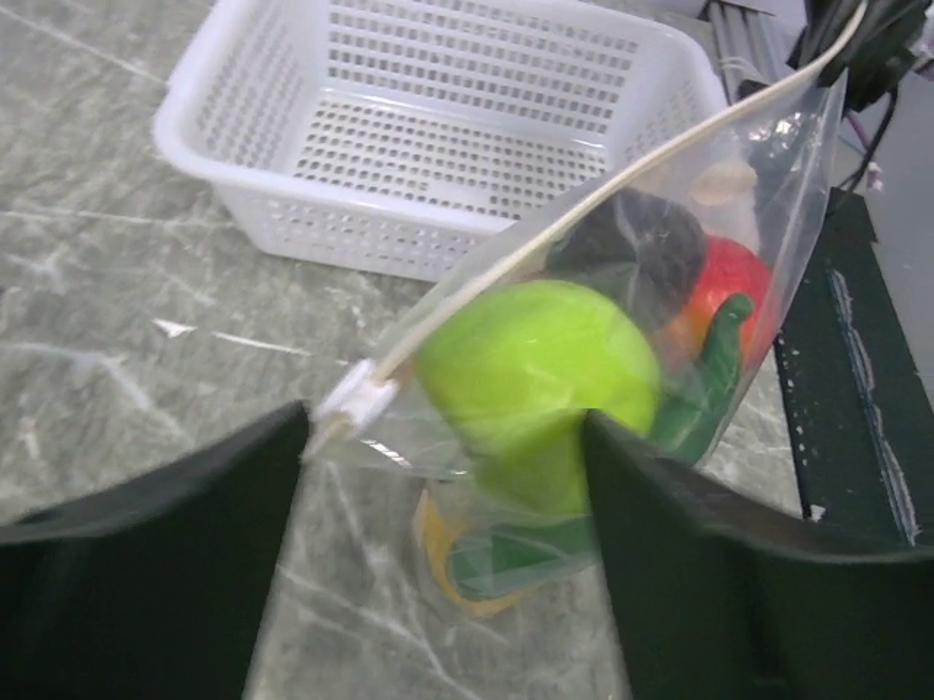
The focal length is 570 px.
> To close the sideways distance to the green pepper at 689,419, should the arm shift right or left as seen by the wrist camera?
right
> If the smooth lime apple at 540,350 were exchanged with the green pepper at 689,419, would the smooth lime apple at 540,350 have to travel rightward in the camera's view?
yes
